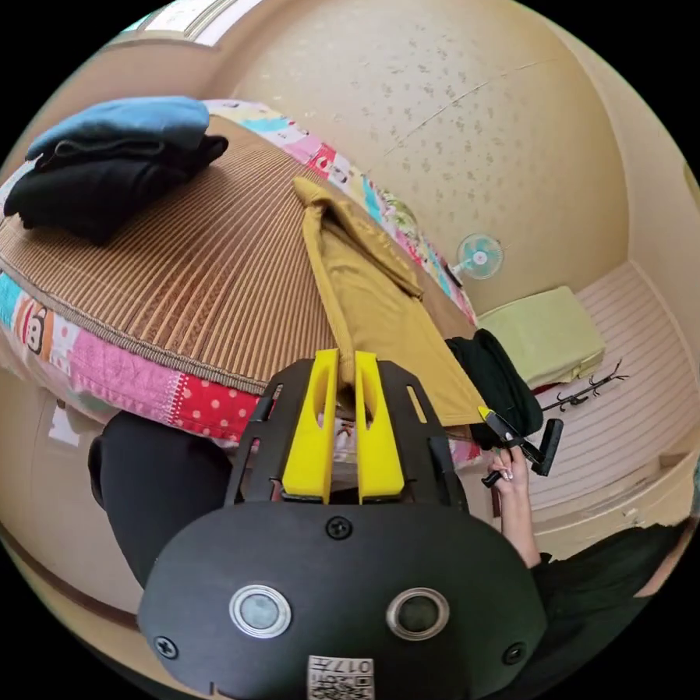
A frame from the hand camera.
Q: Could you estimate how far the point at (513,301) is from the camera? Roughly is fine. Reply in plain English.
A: From where the picture was taken, the point at (513,301) is about 229 cm away.
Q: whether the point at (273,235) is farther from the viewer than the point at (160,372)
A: yes
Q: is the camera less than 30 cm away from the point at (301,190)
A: no
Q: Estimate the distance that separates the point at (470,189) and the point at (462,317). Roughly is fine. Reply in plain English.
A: The real-world distance between the point at (470,189) and the point at (462,317) is approximately 115 cm.
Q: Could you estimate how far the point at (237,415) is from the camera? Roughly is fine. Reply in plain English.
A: The point at (237,415) sits 24 cm from the camera.
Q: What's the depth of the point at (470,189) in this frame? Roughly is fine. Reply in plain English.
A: From the viewpoint of this photo, the point at (470,189) is 139 cm away.
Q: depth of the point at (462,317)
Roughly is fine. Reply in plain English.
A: The camera sees the point at (462,317) at a depth of 138 cm.
